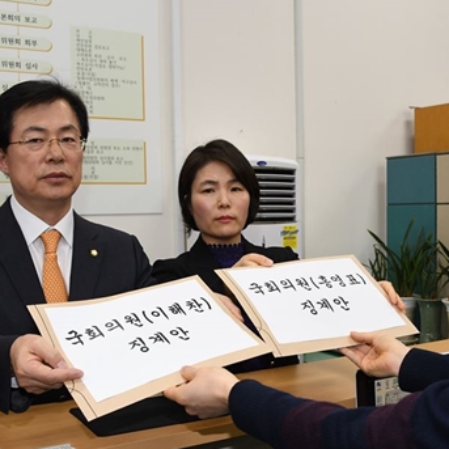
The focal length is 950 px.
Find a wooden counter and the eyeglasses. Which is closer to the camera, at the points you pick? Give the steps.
Wooden counter: pixel (157, 439), depth ≈ 149.9 cm
Eyeglasses: pixel (62, 142), depth ≈ 193.4 cm
Compare the depths: 149.9 < 193.4
Closer: wooden counter
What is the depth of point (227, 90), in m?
3.470
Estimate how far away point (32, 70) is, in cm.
299.2
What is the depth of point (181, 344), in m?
1.500
